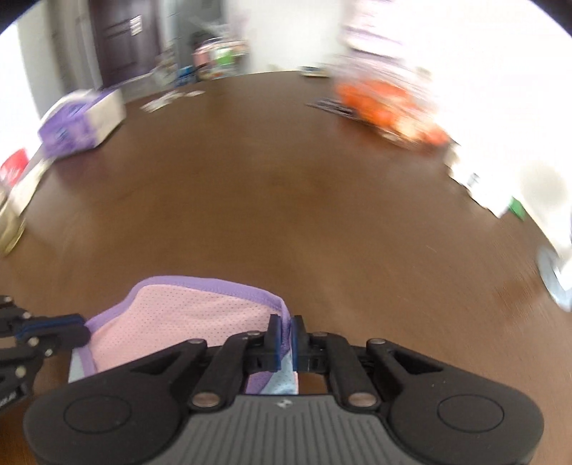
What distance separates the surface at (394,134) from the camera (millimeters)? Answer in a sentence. The depth of the surface at (394,134) is 313 mm.
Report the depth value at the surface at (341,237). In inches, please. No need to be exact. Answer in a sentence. The range from the camera to the surface at (341,237) is 8 in.
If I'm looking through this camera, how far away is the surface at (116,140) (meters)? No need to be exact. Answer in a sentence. The surface at (116,140) lies at roughly 0.32 m from the camera.
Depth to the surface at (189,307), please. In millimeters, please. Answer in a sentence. The camera sees the surface at (189,307) at a depth of 159 mm.
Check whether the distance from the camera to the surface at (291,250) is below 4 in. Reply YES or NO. NO
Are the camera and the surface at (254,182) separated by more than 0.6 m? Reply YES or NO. NO
